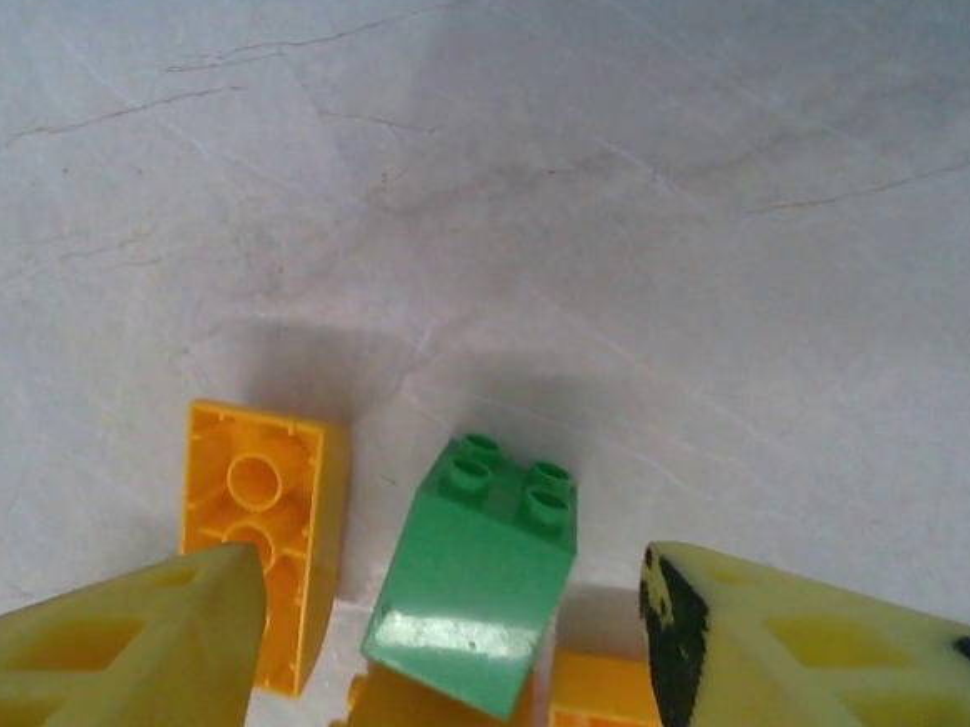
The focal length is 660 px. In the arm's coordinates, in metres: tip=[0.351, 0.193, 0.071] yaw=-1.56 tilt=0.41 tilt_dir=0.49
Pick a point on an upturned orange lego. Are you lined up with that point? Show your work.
Upturned orange lego: pixel (265, 527)
Where the gripper would land: (482, 498)
Offset right in the picture: about -0.048 m
Offset up in the picture: about -0.012 m
Picture right, in the arm's axes = (cos(yaw), sin(yaw)) = (cos(-1.56), sin(-1.56)) = (0.011, -1.000)
Picture up, in the arm's axes = (-sin(yaw), cos(yaw)) = (1.000, 0.011)
Move = offset right * picture right + offset up * picture up = -0.048 * (0.011, -1.000) + (-0.012) * (1.000, 0.011) = (-0.013, 0.048) m
Goal = tip + move = (0.351, 0.193) + (-0.013, 0.048) = (0.338, 0.241) m
Distance to move = sqrt((-0.013)^2 + 0.048^2) = 0.050 m
Lined up (within 0.02 m)? 0.050 >= 0.02, so no
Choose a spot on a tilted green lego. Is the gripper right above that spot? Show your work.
Tilted green lego: pixel (482, 577)
Where the gripper would land: (482, 498)
Offset right in the picture: about 0.001 m
Offset up in the picture: about -0.014 m
Picture right, in the arm's axes = (cos(yaw), sin(yaw)) = (cos(-1.56), sin(-1.56)) = (0.011, -1.000)
Picture up, in the arm's axes = (-sin(yaw), cos(yaw)) = (1.000, 0.011)
Move = offset right * picture right + offset up * picture up = 0.001 * (0.011, -1.000) + (-0.014) * (1.000, 0.011) = (-0.014, -0.001) m
Goal = tip + move = (0.351, 0.193) + (-0.014, -0.001) = (0.337, 0.192) m
Distance to move = sqrt((-0.014)^2 + (-0.001)^2) = 0.014 m
Lined up (within 0.02 m)? 0.014 < 0.02, so yes
